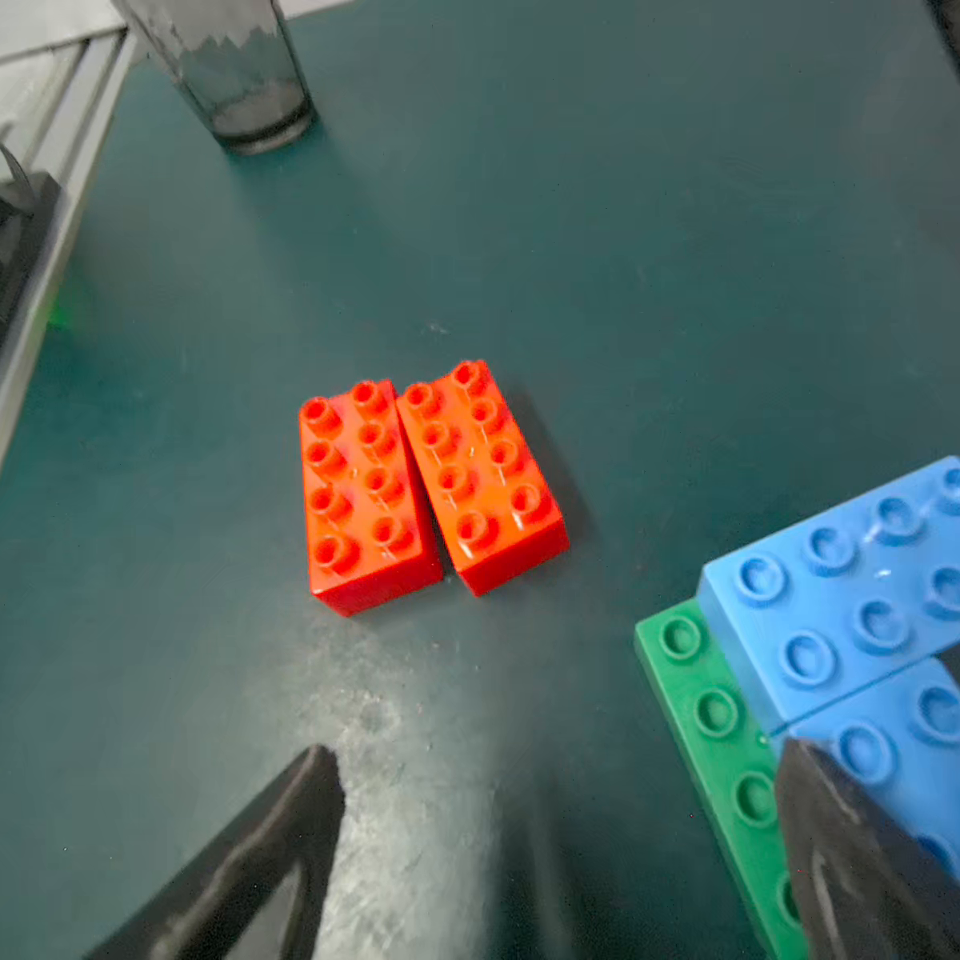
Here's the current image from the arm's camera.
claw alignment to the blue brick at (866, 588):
right 6.7 cm and up 1.9 cm
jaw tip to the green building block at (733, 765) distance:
4.5 cm
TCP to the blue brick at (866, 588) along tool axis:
2.8 cm
